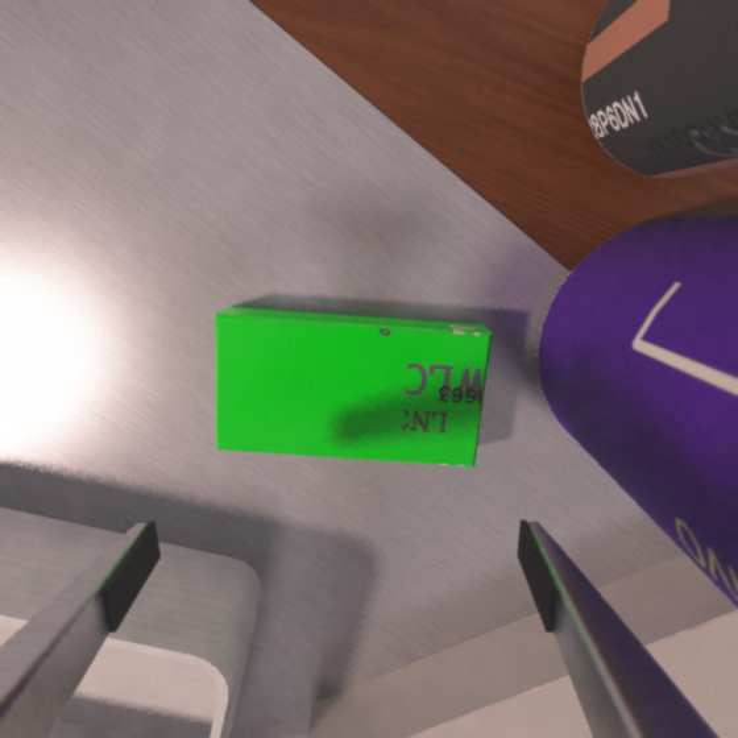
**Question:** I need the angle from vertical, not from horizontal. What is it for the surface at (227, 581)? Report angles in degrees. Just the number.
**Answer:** 0

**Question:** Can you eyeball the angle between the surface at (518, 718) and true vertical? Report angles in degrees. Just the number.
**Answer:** 90

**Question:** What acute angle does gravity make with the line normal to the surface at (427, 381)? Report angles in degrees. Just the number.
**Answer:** 0

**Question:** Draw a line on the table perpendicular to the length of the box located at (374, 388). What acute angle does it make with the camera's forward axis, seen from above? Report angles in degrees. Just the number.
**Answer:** 4

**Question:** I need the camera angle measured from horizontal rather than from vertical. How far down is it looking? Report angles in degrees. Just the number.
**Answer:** 75

